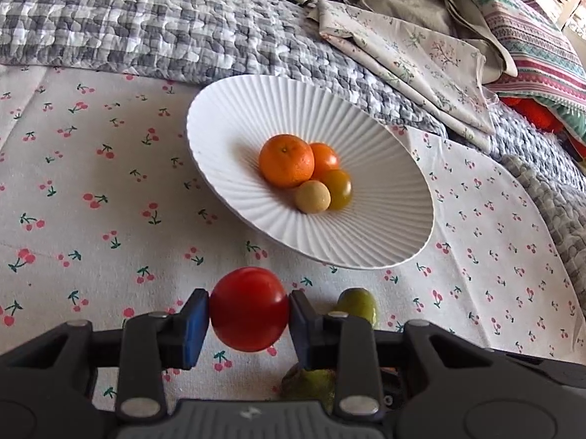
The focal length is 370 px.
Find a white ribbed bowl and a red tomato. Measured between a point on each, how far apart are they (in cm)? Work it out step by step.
White ribbed bowl: at (384, 245), depth ~ 25.5 cm
Red tomato: at (249, 308), depth ~ 13.9 cm
Offset in the image plane ~ 9.8 cm
Depth offset = 25.5 - 13.9 = 11.6 cm
Straight-line distance = sqrt(offset in the image plane**2 + depth offset**2) = sqrt(9.8**2 + 11.6**2) = 15.2 cm
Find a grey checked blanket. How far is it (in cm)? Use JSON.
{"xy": [80, 0], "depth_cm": 31.5}
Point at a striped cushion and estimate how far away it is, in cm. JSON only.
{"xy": [539, 50], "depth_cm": 51.8}
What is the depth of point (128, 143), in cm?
28.1
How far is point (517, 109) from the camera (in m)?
0.633
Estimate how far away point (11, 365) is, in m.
0.066
